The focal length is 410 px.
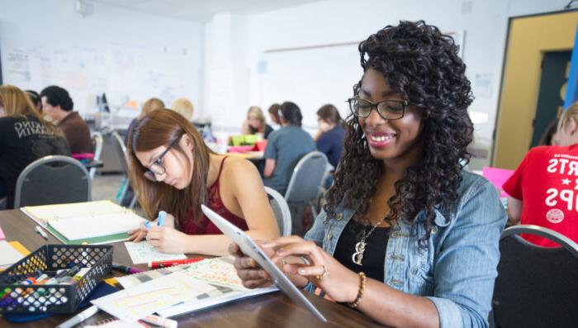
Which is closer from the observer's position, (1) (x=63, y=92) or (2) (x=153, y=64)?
(1) (x=63, y=92)

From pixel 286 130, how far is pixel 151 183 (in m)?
2.22

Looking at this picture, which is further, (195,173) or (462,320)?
(195,173)

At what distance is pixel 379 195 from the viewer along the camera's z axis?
1.15m

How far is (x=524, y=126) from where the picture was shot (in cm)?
515

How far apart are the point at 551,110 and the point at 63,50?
6872 millimetres

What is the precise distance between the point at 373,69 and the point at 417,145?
0.73 ft

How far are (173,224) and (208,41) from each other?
6.66m

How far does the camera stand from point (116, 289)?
3.04 ft

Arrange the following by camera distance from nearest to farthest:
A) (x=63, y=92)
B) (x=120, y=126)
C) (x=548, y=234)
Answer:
(x=548, y=234) < (x=63, y=92) < (x=120, y=126)

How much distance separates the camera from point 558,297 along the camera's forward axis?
122cm

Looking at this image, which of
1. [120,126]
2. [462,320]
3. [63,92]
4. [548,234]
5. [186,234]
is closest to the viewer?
[462,320]

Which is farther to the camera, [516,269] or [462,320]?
[516,269]

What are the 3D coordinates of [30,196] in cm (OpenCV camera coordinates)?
(-138, 17, 218)

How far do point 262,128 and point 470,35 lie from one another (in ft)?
8.87

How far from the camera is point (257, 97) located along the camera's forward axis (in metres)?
6.91

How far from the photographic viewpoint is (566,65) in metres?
5.04

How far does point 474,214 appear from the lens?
93 centimetres

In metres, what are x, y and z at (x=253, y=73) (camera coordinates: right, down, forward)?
(-0.59, -1.54, 6.88)

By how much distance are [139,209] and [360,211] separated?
140 inches

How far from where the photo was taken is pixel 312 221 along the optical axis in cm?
400

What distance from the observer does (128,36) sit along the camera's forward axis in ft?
22.1

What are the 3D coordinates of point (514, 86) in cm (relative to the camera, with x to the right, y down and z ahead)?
(291, -100, 526)
